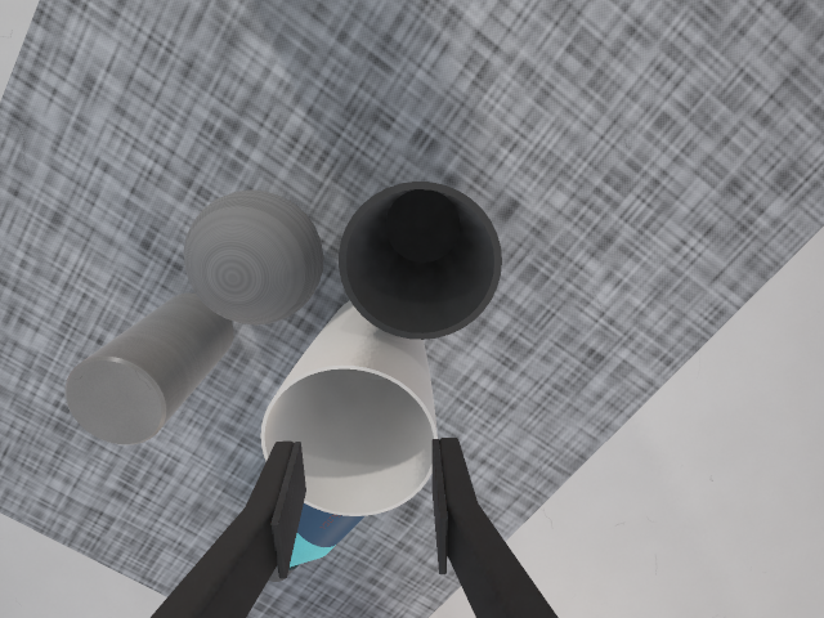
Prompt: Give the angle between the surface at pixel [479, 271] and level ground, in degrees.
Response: approx. 83°

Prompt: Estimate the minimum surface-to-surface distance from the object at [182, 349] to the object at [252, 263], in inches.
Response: approx. 0.7in

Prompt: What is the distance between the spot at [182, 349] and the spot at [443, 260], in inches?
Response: approx. 5.5in

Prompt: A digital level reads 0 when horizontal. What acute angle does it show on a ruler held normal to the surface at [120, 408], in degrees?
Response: approx. 90°

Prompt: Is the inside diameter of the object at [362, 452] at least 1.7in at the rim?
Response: yes

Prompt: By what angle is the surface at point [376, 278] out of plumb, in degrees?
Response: approx. 7°

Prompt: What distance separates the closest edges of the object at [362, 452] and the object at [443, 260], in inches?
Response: approx. 0.2in

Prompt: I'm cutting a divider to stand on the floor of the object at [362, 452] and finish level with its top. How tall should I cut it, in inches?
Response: approx. 4.1in

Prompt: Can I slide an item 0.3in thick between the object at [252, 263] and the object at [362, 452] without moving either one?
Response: yes

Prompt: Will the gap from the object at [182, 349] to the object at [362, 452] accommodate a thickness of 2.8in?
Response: no

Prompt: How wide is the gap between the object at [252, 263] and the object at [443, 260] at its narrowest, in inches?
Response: approx. 0.9in

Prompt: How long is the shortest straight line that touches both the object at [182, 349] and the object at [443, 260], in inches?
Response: approx. 3.7in

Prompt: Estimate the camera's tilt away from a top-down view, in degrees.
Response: approx. 21°

